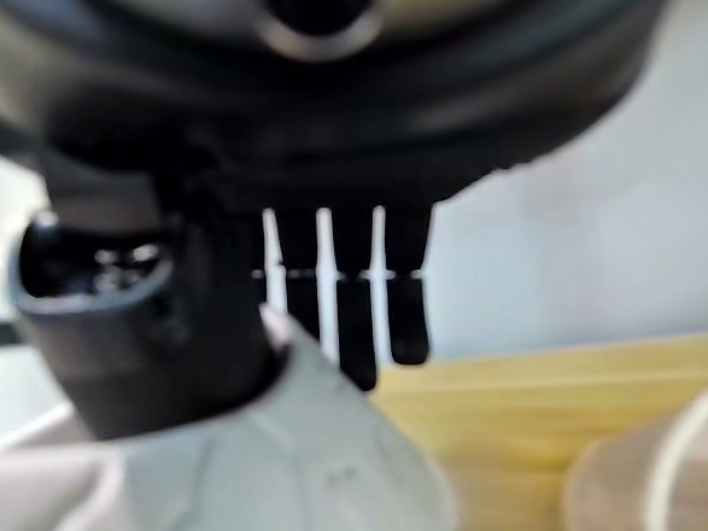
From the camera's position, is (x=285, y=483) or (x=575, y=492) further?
(x=575, y=492)

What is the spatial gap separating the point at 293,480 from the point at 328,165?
2.23 inches

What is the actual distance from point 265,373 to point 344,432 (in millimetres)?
22

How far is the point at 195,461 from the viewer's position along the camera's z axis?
56 mm

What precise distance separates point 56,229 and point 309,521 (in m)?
0.066

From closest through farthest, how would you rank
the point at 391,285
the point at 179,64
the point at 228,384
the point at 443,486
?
1. the point at 179,64
2. the point at 228,384
3. the point at 443,486
4. the point at 391,285

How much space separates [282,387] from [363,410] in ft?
0.075

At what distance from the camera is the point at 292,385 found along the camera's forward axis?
0.075m

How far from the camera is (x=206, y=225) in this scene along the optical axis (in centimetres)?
6.3

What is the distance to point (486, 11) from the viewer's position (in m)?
0.040

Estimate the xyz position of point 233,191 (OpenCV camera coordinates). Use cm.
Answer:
(-2.3, -1.4, 6.7)

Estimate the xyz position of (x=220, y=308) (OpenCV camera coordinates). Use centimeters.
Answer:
(-2.5, 0.8, 6.5)

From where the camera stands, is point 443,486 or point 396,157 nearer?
point 396,157

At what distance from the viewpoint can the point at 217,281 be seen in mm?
64

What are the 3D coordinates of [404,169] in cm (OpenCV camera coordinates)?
(0.9, -1.7, 6.3)

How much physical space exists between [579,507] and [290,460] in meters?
0.153

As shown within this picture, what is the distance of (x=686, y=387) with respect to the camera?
192 mm

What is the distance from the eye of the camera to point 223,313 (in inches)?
2.57

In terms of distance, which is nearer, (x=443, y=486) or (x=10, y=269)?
(x=10, y=269)

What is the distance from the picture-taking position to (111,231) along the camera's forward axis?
0.058 metres

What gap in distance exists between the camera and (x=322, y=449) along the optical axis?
0.234 ft

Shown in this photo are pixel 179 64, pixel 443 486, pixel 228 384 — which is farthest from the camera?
pixel 443 486

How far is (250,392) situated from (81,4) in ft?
0.209
